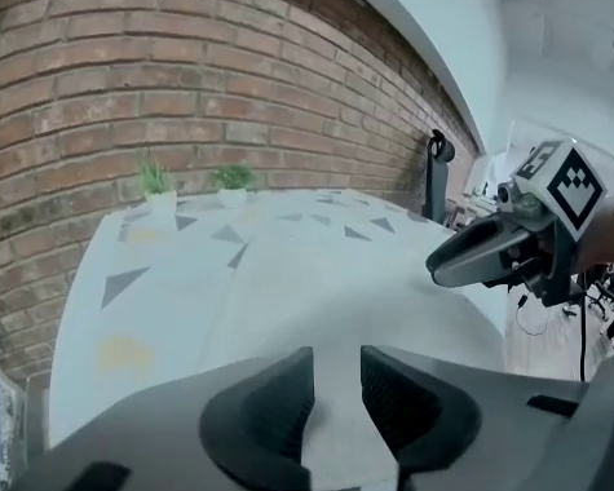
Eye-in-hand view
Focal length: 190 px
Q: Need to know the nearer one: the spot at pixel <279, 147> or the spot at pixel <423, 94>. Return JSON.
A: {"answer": "spot at pixel <279, 147>"}
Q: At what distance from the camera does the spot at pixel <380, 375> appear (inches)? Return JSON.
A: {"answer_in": 2.9}
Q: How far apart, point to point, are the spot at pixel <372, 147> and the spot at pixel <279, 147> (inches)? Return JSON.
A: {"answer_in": 17.0}
